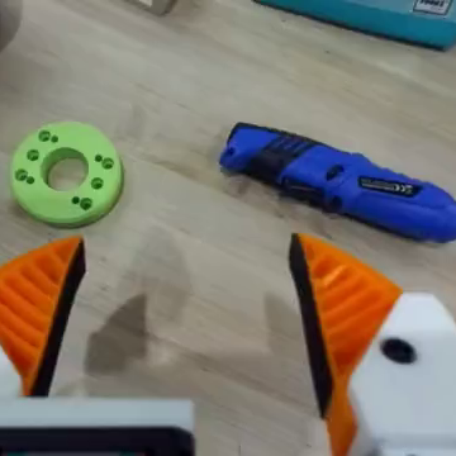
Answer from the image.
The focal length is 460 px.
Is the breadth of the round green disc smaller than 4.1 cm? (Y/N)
N.
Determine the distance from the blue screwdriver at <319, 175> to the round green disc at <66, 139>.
About 20.6 cm.
